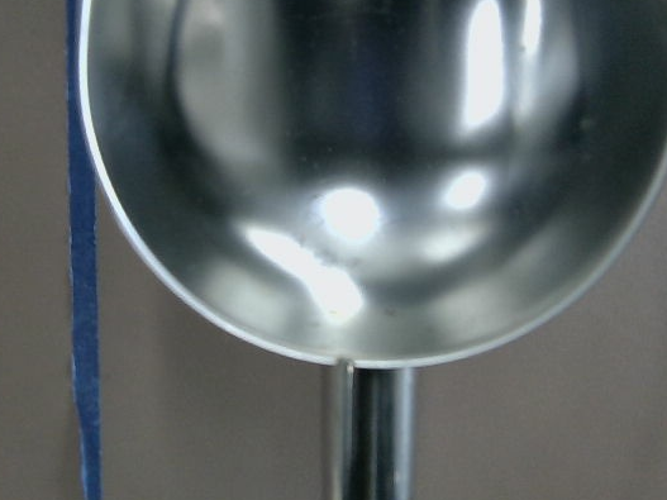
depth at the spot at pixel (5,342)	214 mm
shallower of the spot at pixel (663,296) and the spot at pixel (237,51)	The spot at pixel (237,51)
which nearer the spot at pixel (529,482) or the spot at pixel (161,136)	The spot at pixel (161,136)
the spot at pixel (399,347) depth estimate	107 mm
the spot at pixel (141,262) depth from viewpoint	213 mm
